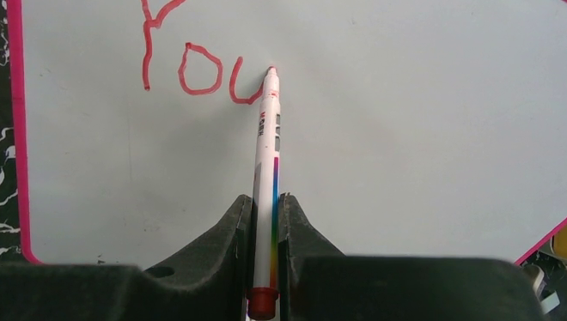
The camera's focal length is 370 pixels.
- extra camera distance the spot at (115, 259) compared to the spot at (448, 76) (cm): 7.2
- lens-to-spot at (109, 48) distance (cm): 18.4
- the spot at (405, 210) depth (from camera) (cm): 28.1
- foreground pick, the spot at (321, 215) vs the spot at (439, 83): spot at (439, 83)
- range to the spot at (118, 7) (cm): 17.2
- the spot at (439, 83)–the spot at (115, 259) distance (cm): 26.0
